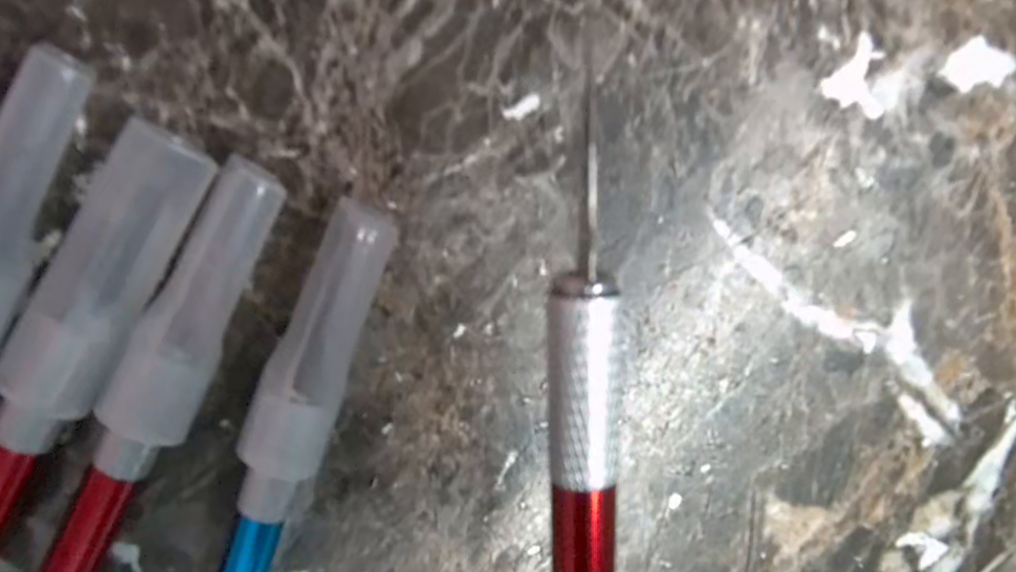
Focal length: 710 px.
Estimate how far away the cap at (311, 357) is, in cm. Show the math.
True size ≈ 4.9 cm
Endpoints: (256, 520), (363, 205)
Size in the image = sqrt((363 - 256)^2 + (520 - 205)^2) = 333 px
Distance from the camera = focal length * true size / size in the image = 710 * 4.9 / 333 = 10.4 cm
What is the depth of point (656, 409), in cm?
13.2
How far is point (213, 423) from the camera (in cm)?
11.6
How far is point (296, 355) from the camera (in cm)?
10.7
